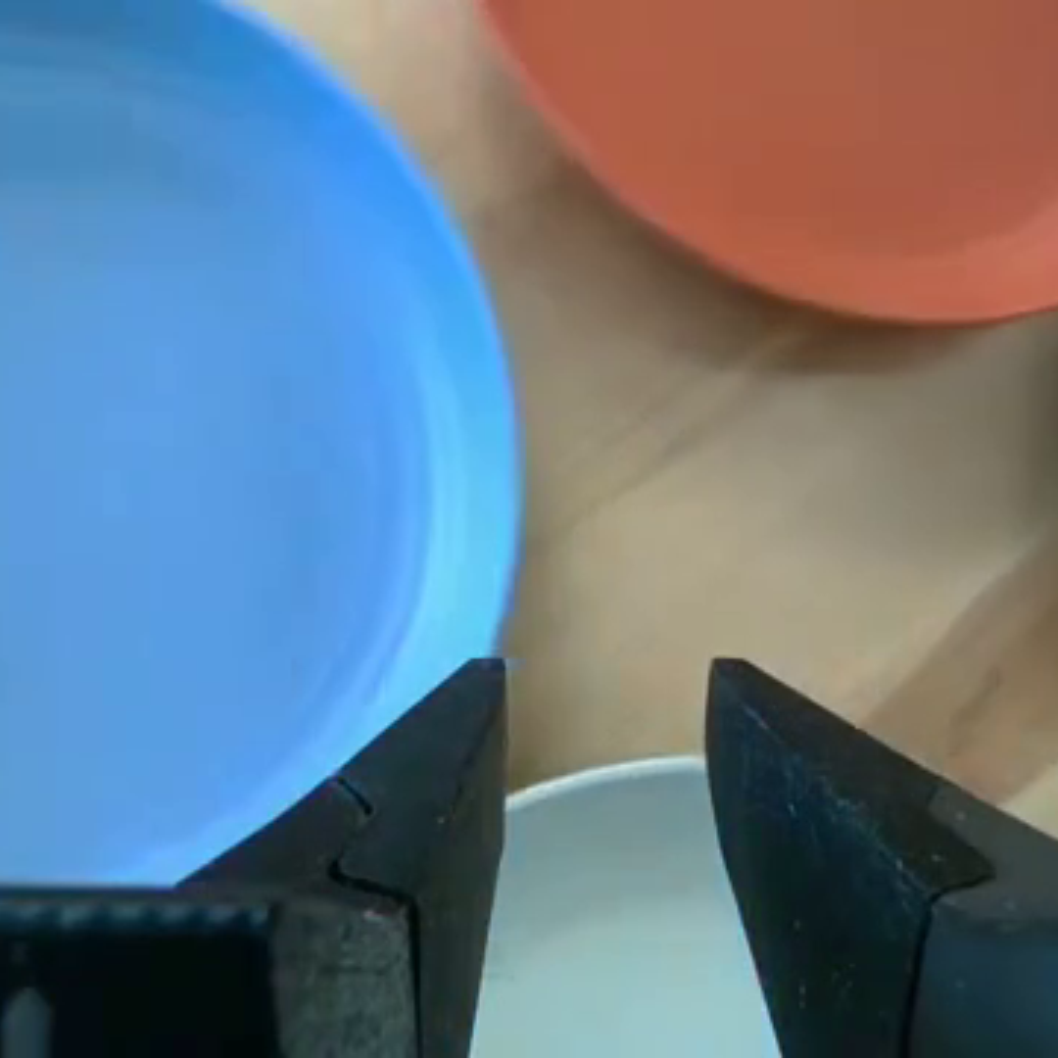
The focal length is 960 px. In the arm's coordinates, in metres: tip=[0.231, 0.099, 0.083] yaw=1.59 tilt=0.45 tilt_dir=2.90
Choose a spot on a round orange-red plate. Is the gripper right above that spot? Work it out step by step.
Round orange-red plate: at (927, 160)
Spot straight below the gripper: (524, 664)
Error right in the picture ≈ 0.089 m
Error up in the picture ≈ 0.111 m
Picture right, in the arm's axes = (cos(yaw), sin(yaw)) = (cos(1.59), sin(1.59)) = (-0.019, 1.000)
Picture up, in the arm's axes = (-sin(yaw), cos(yaw)) = (-1.000, -0.019)
Move = error right × picture right + error up × picture up = 0.089 × (-0.019, 1.000) + 0.111 × (-1.000, -0.019) = (-0.113, 0.087) m
Goal = tip + move = (0.231, 0.099) + (-0.113, 0.087) = (0.118, 0.186) m
Distance to move = √((-0.113)² + 0.087²) = 0.143 m
Lined up (within 0.02 m)? 0.143 ≥ 0.02, so no
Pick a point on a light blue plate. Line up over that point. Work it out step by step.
Light blue plate: at (51, 474)
Spot straight below the gripper: (524, 664)
Error right in the picture ≈ -0.098 m
Error up in the picture ≈ 0.040 m
Picture right, in the arm's axes = (cos(yaw), sin(yaw)) = (cos(1.59), sin(1.59)) = (-0.019, 1.000)
Picture up, in the arm's axes = (-sin(yaw), cos(yaw)) = (-1.000, -0.019)
Move = error right × picture right + error up × picture up = -0.098 × (-0.019, 1.000) + 0.040 × (-1.000, -0.019) = (-0.038, -0.099) m
Goal = tip + move = (0.231, 0.099) + (-0.038, -0.099) = (0.193, 0.000) m
Distance to move = √((-0.038)² + (-0.099)²) = 0.106 m
Already lined up (within 0.02 m)? 0.106 ≥ 0.02, so no
